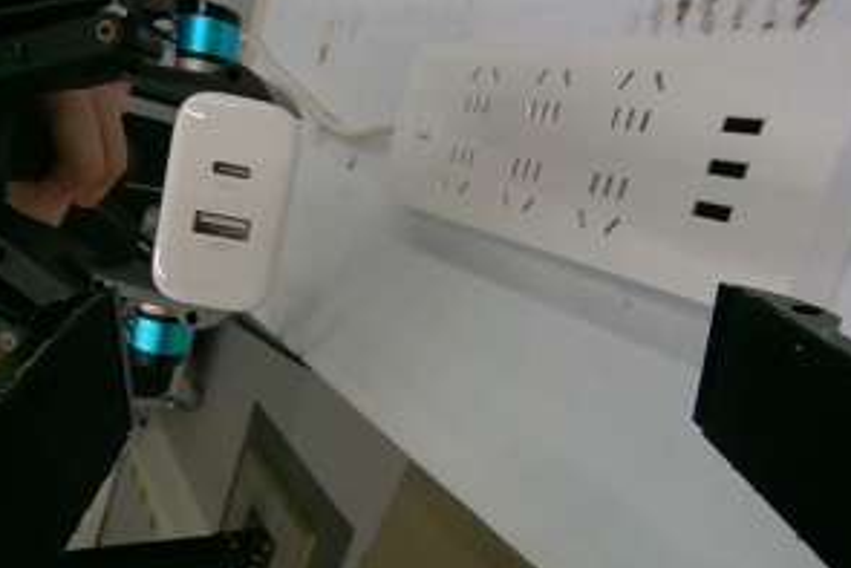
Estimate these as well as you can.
From the lens, the white power strip at (670, 160) is about 215 mm away.
Measured end to end, the untouched white charger is approximately 46 mm.
The 3D distance between the untouched white charger at (232, 151) and the white power strip at (670, 160) comes to 158 mm.
The untouched white charger measures 26 mm across.
The camera is separated from the untouched white charger by 135 mm.
